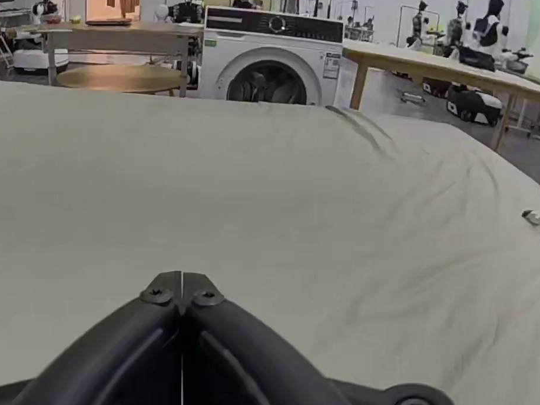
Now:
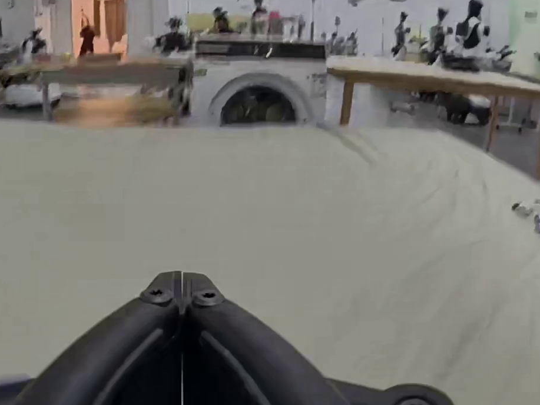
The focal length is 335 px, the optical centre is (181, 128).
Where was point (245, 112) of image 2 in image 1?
[253, 91]
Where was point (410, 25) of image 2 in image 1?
[428, 15]
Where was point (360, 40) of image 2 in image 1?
[376, 27]
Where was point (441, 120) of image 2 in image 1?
[451, 115]
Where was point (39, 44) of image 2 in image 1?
[50, 8]
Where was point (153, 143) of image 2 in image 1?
[156, 114]
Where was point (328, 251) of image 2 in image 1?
[329, 245]
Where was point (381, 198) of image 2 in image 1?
[390, 191]
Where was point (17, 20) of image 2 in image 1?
out of view
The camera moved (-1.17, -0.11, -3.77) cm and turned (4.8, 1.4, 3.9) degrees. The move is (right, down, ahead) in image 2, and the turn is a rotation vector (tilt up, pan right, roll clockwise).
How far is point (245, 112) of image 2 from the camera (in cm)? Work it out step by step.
In image 1: (253, 91)
Lens distortion: small
With the camera's turn undone = (253, 91) rotated by (-4.8, -1.4, -3.9) degrees = (242, 115)
Disparity in x = 242 - 245 = -3 px, too small to triangulate
Estimated depth ≈ 147.5 cm
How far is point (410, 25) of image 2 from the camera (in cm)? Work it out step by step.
In image 1: (428, 15)
Lens distortion: too large to triangulate
Estimated depth ≈ 540.8 cm
